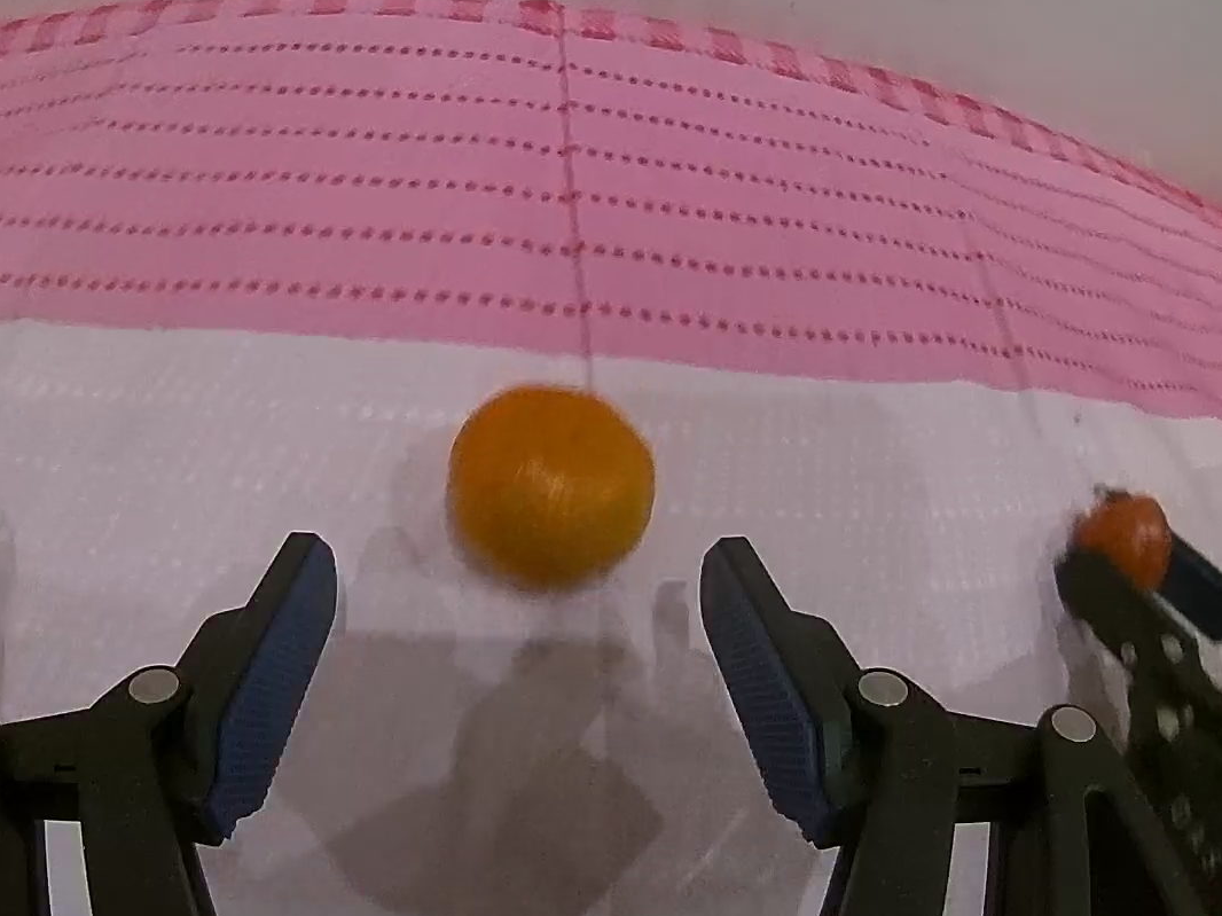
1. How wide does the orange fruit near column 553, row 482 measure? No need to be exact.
4 centimeters
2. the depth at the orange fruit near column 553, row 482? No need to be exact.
12 centimeters
